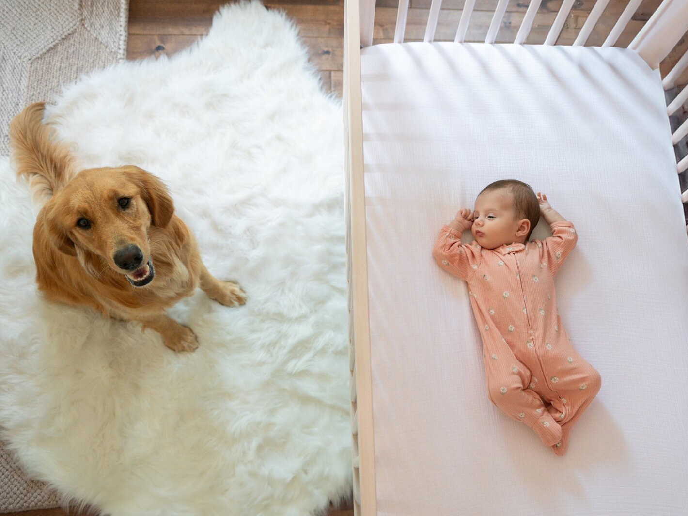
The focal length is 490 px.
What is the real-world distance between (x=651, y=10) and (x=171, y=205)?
202 centimetres

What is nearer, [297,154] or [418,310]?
[418,310]

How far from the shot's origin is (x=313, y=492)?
144cm

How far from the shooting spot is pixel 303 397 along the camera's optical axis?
1537mm

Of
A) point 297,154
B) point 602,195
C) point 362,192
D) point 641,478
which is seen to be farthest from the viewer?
point 297,154

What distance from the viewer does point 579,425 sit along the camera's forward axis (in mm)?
1213

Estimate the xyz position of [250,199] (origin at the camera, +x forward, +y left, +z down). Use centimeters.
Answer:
(173, 33, -21)

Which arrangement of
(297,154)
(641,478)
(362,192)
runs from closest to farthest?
(362,192)
(641,478)
(297,154)

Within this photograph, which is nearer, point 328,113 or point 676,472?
point 676,472

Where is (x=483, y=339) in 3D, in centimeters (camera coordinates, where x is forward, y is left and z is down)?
(126, -36, 21)

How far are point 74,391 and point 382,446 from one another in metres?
1.01

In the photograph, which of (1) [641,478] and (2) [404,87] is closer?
(1) [641,478]

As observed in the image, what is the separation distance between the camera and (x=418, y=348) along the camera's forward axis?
1245 mm

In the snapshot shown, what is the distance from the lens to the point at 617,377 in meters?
1.26

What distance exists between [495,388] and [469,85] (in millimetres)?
879

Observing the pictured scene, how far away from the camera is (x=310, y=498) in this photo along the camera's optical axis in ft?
4.72

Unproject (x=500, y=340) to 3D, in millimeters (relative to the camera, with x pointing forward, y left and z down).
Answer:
(1226, -389, 206)

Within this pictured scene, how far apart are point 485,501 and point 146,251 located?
983 millimetres

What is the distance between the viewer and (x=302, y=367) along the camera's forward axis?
5.10ft

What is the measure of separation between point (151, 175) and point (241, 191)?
55 cm

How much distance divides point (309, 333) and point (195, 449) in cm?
49

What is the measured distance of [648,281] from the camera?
134cm

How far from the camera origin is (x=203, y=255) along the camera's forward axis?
1687mm
